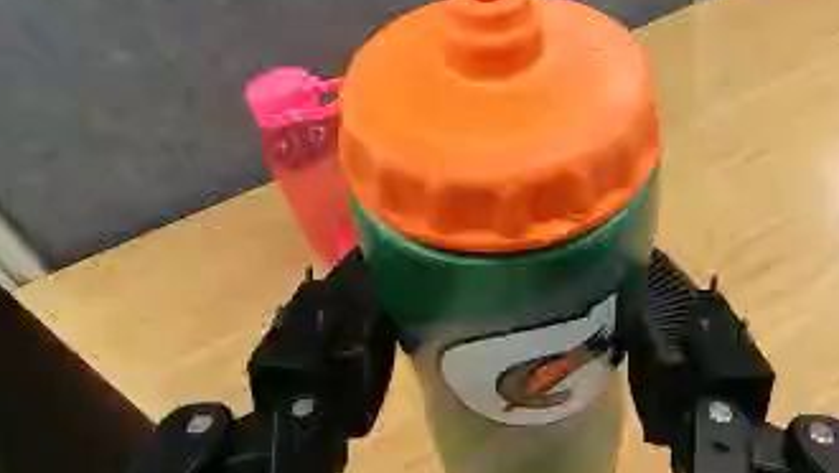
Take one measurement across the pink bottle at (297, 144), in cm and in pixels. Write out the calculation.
True size ≈ 14.4 cm
Edge pixels: (290, 66), (306, 236)
Size in pixels = √((306 - 290)² + (236 - 66)²) = 171 px
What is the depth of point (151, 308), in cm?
52.6
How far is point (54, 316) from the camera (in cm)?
53.9
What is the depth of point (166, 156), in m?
0.62
